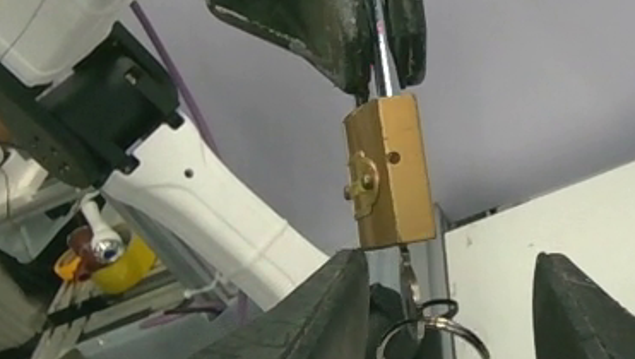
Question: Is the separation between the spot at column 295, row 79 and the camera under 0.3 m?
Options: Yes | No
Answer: No

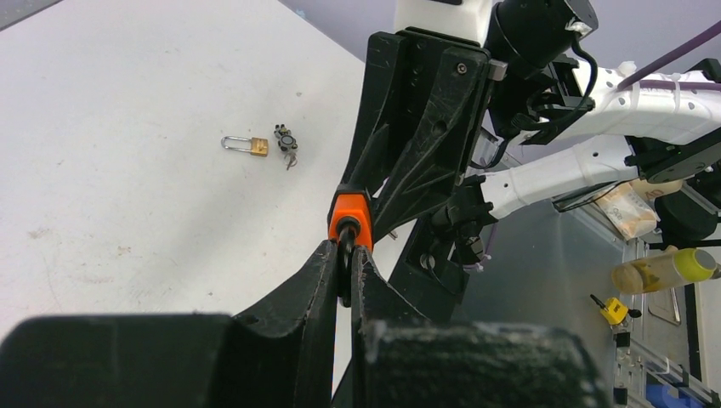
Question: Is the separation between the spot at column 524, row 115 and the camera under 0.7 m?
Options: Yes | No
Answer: Yes

